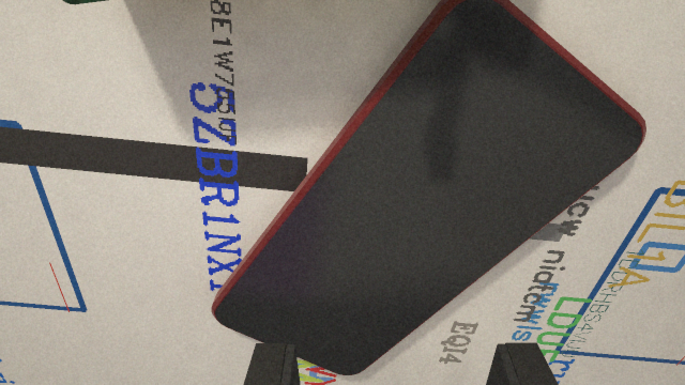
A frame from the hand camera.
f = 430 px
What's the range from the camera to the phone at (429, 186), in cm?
13.5 cm

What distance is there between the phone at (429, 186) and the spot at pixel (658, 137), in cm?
7.1 cm

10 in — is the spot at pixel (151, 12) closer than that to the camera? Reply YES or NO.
YES

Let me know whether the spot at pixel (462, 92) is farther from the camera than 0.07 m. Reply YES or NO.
YES

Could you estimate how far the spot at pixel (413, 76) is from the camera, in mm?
115 mm

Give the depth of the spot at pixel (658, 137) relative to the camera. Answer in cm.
13.2 cm

